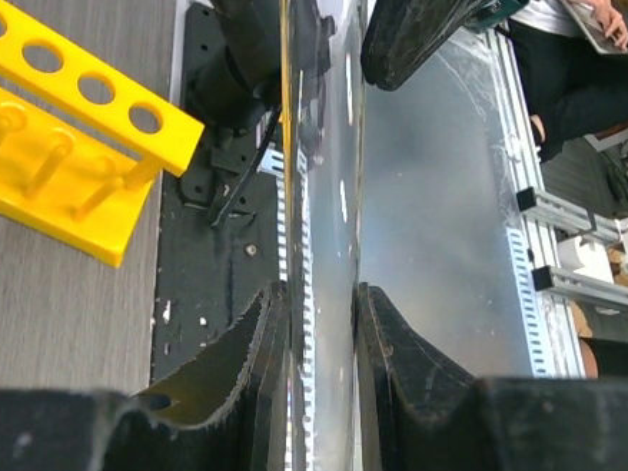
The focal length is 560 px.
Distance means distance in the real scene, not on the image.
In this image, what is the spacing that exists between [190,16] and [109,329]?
11.37 inches

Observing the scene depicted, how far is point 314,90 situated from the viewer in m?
0.12

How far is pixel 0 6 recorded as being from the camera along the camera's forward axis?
1.003 ft

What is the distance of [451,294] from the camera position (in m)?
0.61

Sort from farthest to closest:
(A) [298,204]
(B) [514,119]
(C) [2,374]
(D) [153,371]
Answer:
(B) [514,119]
(D) [153,371]
(C) [2,374]
(A) [298,204]

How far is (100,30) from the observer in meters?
0.45

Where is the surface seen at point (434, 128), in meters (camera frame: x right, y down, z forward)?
(0.151, -0.135, 0.697)

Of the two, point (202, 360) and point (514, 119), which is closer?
point (202, 360)

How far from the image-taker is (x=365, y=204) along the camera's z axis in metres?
0.57

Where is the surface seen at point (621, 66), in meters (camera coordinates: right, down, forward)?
(0.911, -0.500, 1.605)

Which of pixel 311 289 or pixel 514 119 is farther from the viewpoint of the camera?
pixel 514 119

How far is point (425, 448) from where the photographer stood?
47mm

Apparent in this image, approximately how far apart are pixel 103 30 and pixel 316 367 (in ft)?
1.33

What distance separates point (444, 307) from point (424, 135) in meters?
0.21

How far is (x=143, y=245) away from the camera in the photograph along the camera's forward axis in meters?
0.41

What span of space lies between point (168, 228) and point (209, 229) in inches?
1.36

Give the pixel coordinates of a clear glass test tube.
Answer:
(322, 162)

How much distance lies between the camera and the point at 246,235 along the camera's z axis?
46.9cm
